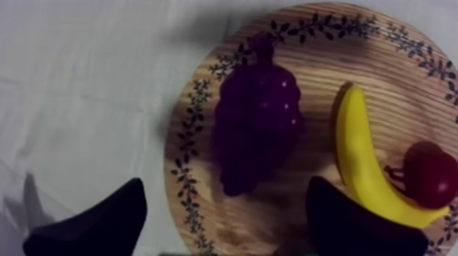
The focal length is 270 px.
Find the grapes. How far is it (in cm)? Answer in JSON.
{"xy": [258, 126], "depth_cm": 18.0}
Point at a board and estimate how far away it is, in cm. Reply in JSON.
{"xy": [381, 62], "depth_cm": 18.9}
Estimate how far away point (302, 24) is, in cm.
20.1
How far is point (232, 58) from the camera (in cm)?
21.9
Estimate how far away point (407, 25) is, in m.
0.17
